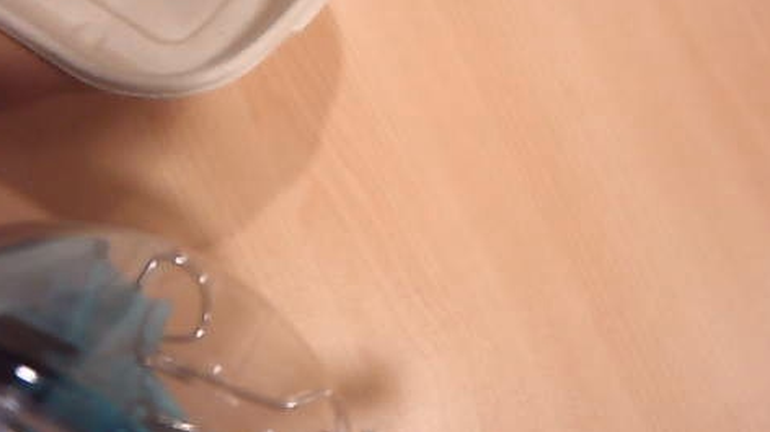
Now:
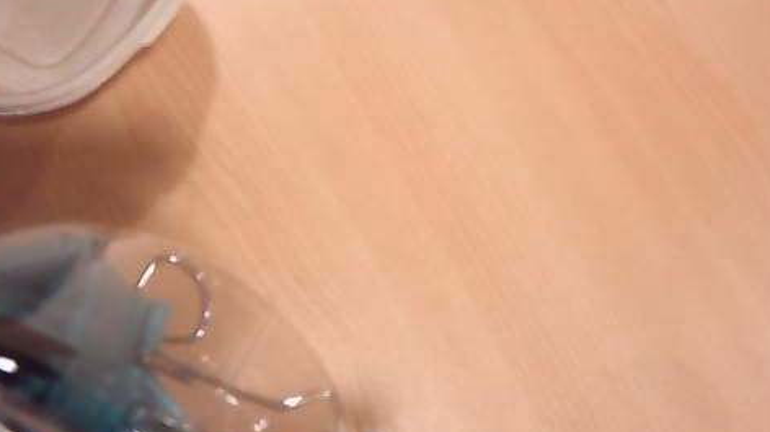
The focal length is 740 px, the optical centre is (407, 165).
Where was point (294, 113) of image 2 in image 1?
[420, 110]
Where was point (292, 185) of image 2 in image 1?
[415, 187]
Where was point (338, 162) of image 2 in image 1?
[462, 166]
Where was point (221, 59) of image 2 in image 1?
[348, 48]
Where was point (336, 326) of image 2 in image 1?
[454, 339]
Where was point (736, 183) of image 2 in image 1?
out of view
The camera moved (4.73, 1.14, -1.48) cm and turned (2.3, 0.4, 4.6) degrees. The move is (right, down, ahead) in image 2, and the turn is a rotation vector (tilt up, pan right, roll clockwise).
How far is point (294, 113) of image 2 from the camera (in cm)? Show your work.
Match in image 1: (420, 110)
Lens distortion: small
Without the rotation = (420, 110) rotated by (-2.3, -0.4, -4.6) degrees = (412, 139)
Shift in x = 412 - 294 = 118 px
Pixels from centre = 412 - 407 = 5 px
Depth = (focal length * move right - pixels from centre * move ahead) / shift = (740 * 4.73 - 5 * (-1.48)) / 118 = (3500.2 - (-7.4)) / 118 = 3507.6 / 118 = 29.7 cm
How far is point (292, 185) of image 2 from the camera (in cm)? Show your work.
Match in image 1: (415, 187)
Lens distortion: small
Without the rotation = (415, 187) rotated by (-2.3, -0.4, -4.6) degrees = (413, 216)
Shift in x = 413 - 292 = 121 px
Pixels from centre = 413 - 407 = 6 px
Depth = (focal length * move right - pixels from centre * move ahead) / shift = (740 * 4.73 - 6 * (-1.48)) / 121 = (3500.2 - (-8.88)) / 121 = 3509.08 / 121 = 29.0 cm
